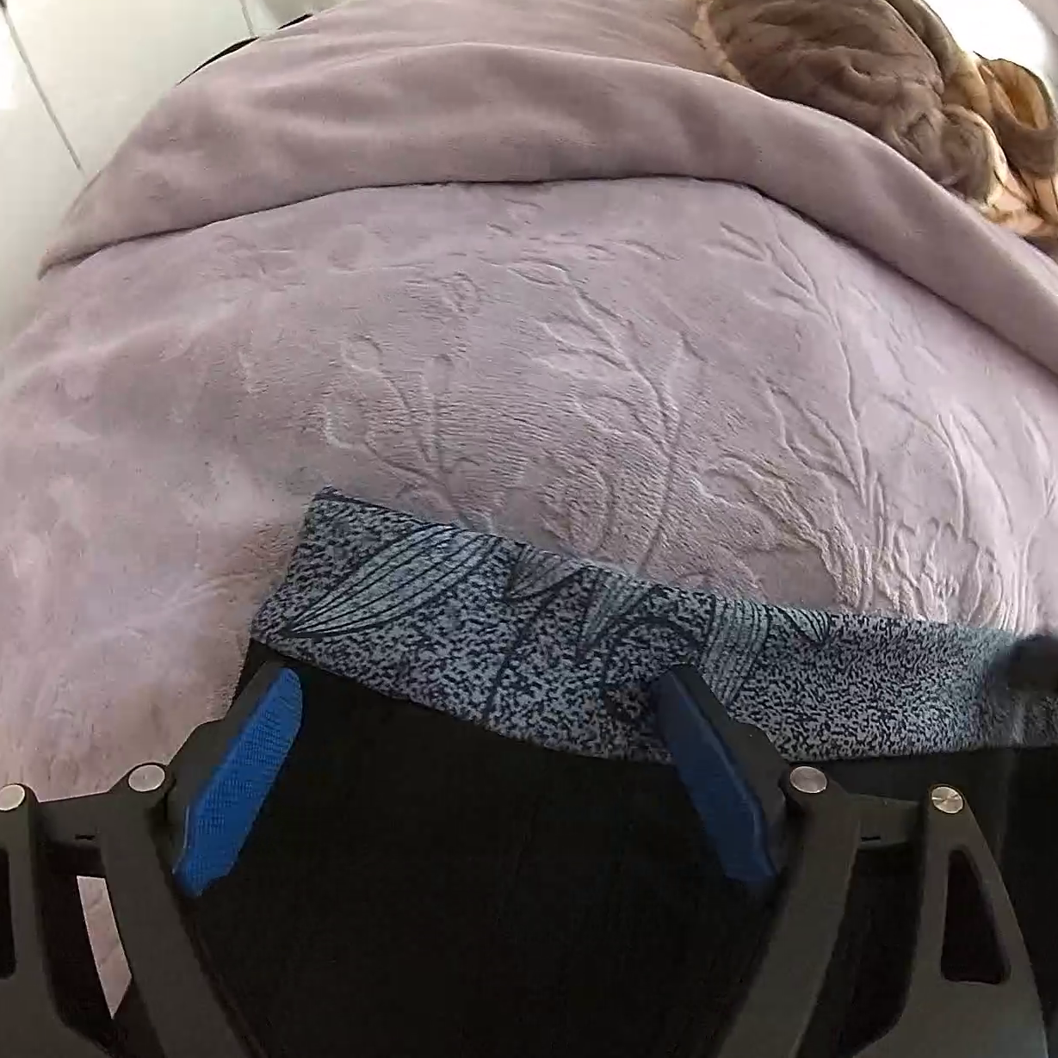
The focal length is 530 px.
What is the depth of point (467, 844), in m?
0.095
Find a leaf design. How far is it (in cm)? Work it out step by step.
Pixel: (431, 558)
Edges: (303, 636), (478, 534)
Span in the image = sqrt((478 - 303)^2 + (636 - 534)^2) = 203 px
True span ≈ 4.8 cm
Distance = focal length * true span / span in the image = 530 * 4.8 / 203 = 12.5 cm
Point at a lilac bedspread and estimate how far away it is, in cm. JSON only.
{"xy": [455, 247], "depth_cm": 17.0}
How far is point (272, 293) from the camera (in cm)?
16.8
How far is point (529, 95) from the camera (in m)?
0.174
